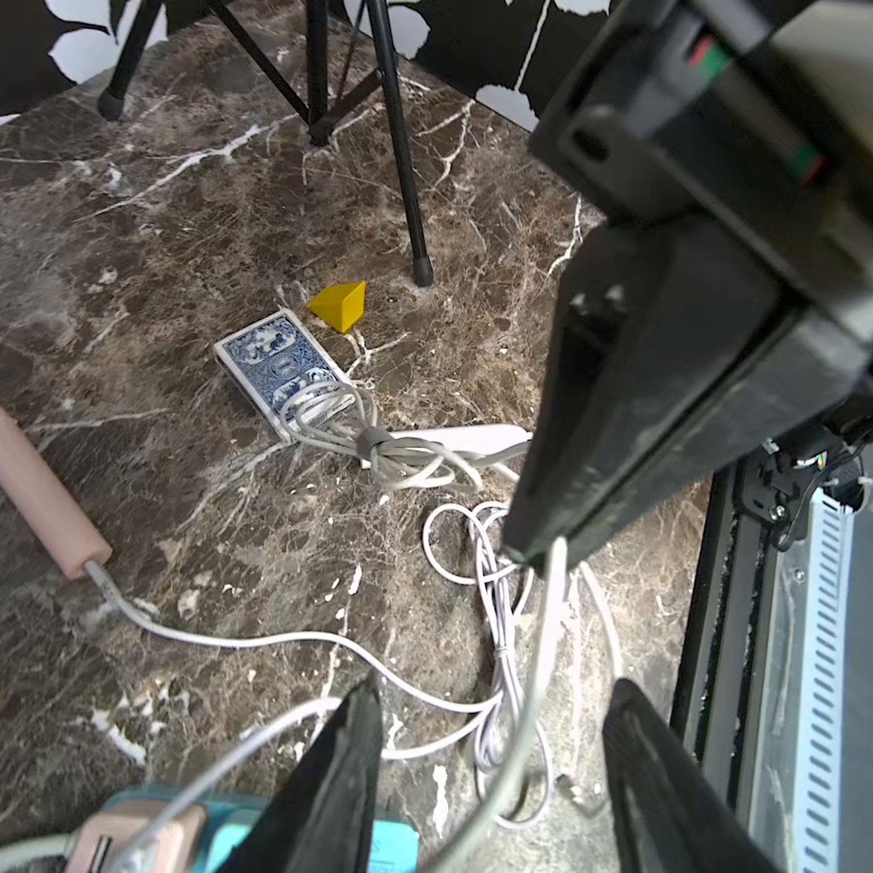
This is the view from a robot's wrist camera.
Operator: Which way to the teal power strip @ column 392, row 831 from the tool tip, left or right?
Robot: left
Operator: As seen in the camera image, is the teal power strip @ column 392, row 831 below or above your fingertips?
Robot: below
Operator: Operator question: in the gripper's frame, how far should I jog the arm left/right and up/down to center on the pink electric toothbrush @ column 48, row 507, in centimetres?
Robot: 26.4cm to the left / 8.8cm down
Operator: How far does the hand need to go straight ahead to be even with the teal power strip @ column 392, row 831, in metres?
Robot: approx. 0.079m
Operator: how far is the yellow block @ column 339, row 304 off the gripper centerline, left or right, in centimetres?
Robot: 11.8cm to the left
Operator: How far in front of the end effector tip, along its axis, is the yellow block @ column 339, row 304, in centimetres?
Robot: approx. 33.7cm
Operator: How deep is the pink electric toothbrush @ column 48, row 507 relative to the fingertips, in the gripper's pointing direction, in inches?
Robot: approx. 7.1in
